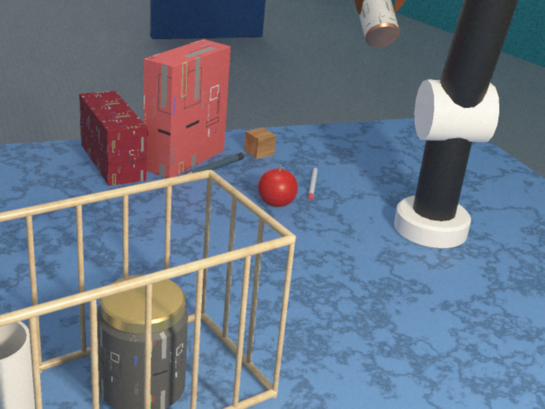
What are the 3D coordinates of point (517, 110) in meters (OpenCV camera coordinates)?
(1.220, -0.469, 3.808)

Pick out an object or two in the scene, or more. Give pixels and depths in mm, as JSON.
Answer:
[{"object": "block", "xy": [260, 142], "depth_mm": 1315}, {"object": "marker", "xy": [219, 164], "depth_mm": 1274}]

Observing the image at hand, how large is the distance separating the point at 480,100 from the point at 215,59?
436 millimetres

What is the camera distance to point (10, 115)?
3197 mm

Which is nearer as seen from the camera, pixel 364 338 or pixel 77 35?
pixel 364 338

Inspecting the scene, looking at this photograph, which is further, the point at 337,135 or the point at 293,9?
the point at 293,9

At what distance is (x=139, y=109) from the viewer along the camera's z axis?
133.08 inches

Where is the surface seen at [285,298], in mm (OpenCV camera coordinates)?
(13, 91, 743)

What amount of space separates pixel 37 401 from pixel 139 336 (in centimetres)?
12.1

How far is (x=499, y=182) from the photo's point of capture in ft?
4.358

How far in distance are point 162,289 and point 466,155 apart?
0.514m

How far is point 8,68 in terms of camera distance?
3698 millimetres

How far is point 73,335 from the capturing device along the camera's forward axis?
0.864 m

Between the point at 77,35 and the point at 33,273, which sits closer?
the point at 33,273

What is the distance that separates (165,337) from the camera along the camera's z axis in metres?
0.723

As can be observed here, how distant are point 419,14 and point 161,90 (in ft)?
14.371

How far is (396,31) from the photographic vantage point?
144.4cm

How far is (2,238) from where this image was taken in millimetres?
1031
